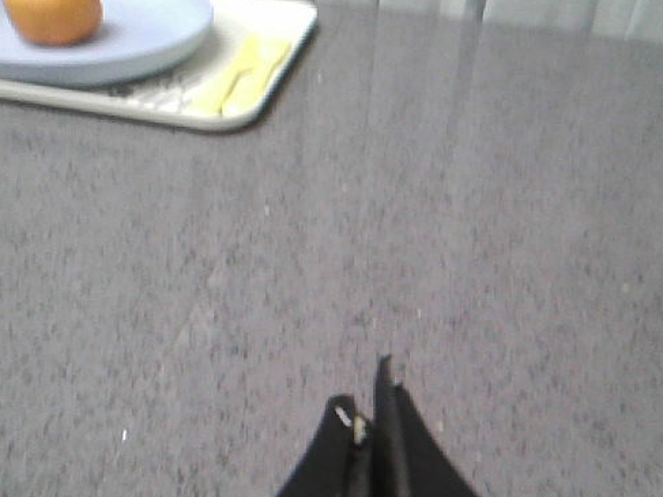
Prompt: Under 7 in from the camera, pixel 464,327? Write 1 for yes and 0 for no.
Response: 0

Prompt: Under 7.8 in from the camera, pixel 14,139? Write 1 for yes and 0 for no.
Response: 0

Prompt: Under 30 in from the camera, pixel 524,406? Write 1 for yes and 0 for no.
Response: 1

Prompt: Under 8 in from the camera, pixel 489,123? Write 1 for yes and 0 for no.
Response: 0

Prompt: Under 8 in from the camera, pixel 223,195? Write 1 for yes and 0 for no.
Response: 0

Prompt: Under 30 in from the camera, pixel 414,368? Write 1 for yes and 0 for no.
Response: 1

